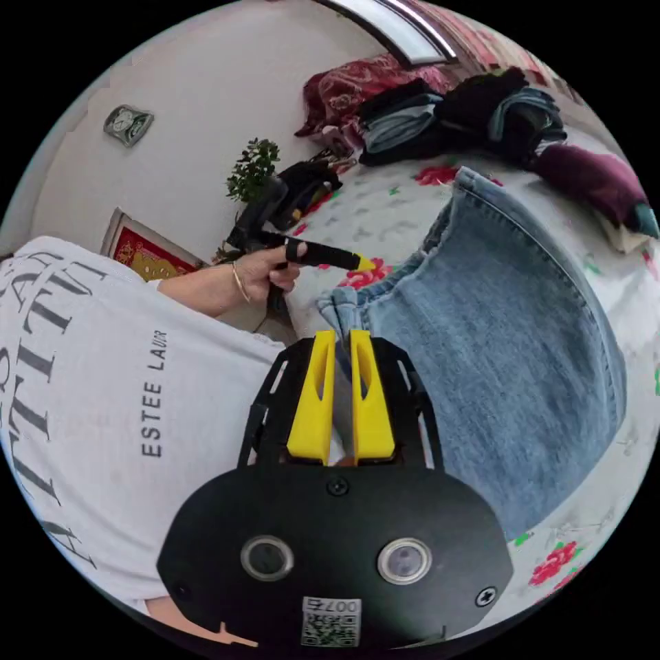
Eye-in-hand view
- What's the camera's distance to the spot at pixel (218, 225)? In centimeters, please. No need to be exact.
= 134
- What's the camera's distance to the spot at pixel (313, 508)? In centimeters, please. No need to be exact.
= 4
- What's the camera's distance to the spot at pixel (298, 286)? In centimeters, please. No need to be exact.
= 58
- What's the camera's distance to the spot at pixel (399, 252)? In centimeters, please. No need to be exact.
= 40
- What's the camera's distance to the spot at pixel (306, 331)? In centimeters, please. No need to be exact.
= 47
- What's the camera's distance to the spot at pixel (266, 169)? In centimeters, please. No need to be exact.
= 94
